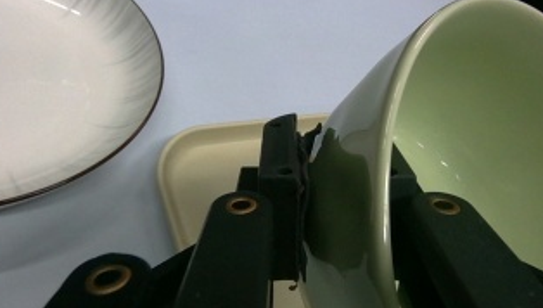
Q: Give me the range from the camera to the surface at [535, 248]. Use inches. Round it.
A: 6 in, roughly.
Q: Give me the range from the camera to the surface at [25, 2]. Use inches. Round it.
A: 9 in, roughly.
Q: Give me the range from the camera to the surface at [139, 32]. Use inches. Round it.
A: 9 in, roughly.
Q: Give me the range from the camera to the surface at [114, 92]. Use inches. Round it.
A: 8 in, roughly.
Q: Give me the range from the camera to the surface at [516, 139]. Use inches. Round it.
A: 7 in, roughly.
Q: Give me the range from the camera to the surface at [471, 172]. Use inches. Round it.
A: 7 in, roughly.
